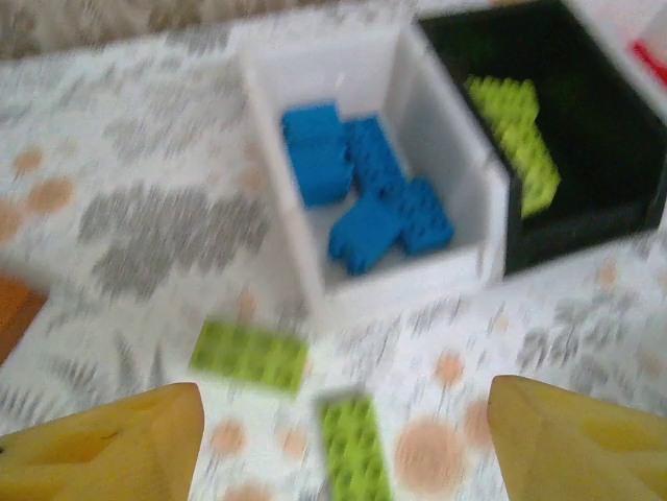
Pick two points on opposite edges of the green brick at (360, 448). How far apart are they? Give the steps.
True size ~ 3.2 cm
Endpoints: (324, 454), (381, 445)
Size in the image = sqrt((381 - 324)**2 + (454 - 445)**2) = 58 px
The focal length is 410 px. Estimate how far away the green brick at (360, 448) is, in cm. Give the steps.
Distance = focal length * true size / size in the image = 410 * 3.2 / 58 = 22.6 cm
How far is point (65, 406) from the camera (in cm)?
23.3
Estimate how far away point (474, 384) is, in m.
0.252
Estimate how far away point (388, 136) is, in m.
0.322
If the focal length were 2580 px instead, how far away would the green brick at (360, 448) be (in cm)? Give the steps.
Distance = focal length * true size / size in the image = 2580 * 3.2 / 58 = 142.3 cm
